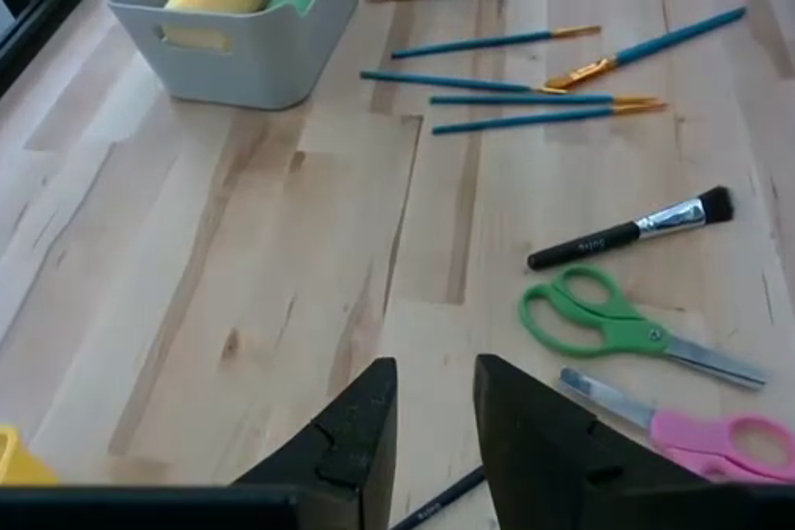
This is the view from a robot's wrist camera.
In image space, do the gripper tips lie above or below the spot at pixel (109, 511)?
above
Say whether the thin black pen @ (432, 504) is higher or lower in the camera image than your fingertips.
lower
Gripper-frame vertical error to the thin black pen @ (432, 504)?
down by 12.1 cm
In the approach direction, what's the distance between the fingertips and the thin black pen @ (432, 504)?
roughly 9.3 cm
